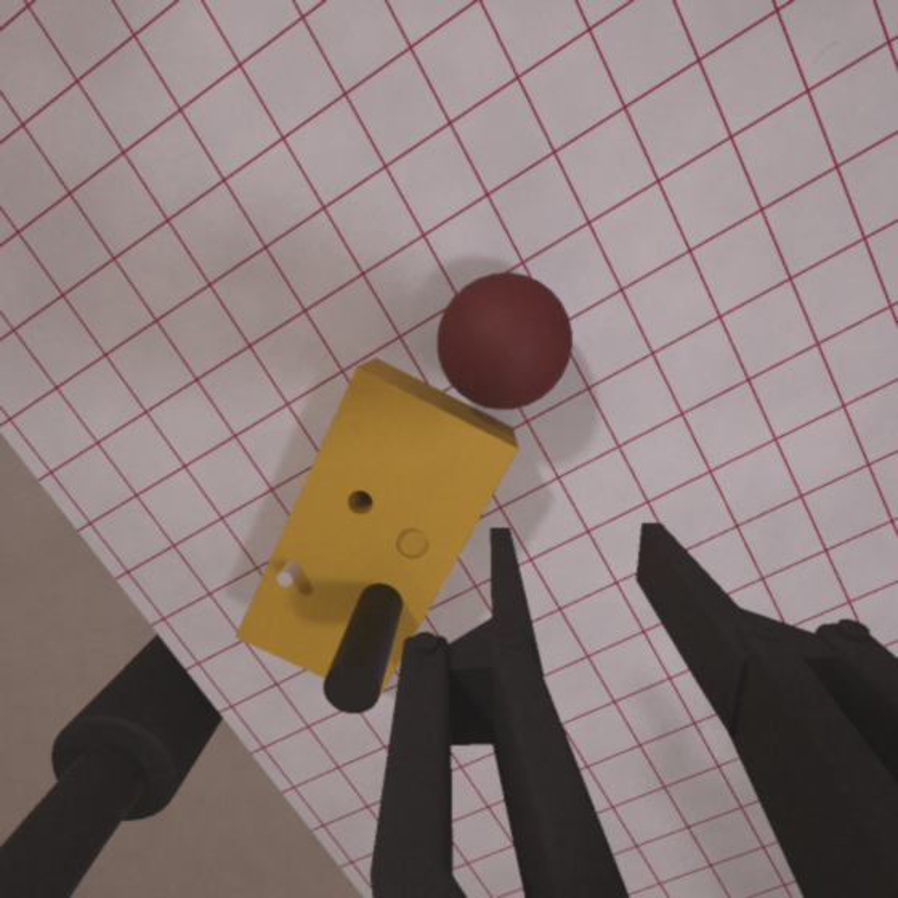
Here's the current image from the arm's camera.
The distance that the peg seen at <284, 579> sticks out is 13mm.
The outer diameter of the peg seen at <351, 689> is 24mm.
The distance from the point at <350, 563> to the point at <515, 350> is 141mm.
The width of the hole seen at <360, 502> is 13mm.
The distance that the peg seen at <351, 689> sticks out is 68mm.
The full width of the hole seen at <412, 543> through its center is 17mm.
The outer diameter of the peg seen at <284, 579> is 8mm.
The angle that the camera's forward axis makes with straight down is 15 degrees.
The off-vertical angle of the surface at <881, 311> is 90 degrees.
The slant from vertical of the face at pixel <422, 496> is 90 degrees.
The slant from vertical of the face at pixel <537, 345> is 65 degrees.
